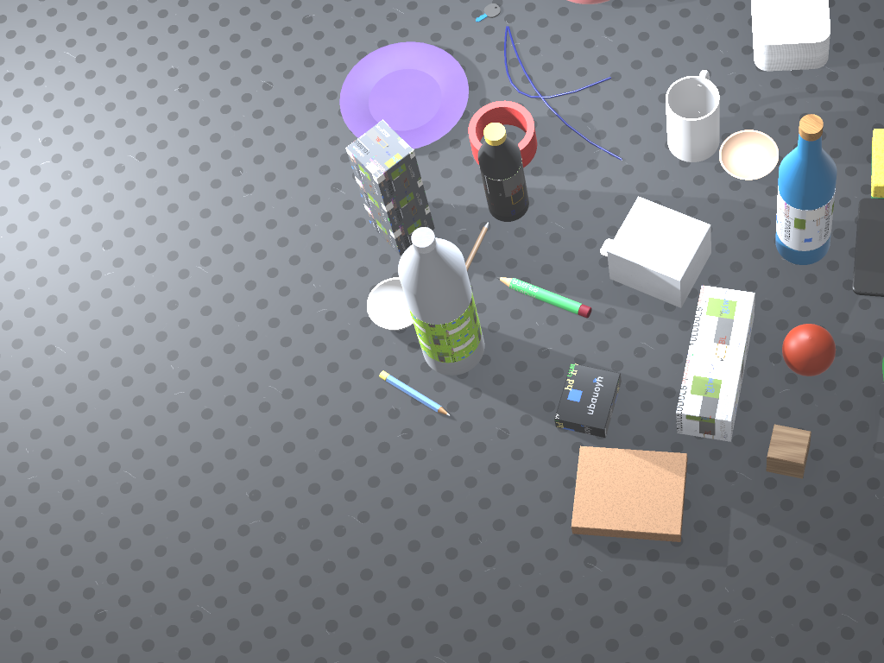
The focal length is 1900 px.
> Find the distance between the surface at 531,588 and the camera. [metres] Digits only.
2.51
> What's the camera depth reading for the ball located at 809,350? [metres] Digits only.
2.54
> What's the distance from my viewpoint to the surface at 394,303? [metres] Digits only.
2.72
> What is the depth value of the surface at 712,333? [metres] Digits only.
2.57
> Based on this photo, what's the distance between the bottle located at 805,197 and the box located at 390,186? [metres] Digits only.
0.56
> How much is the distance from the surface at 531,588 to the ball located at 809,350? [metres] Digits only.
0.49
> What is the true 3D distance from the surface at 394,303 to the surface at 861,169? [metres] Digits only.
0.70
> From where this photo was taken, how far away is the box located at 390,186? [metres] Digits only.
2.61
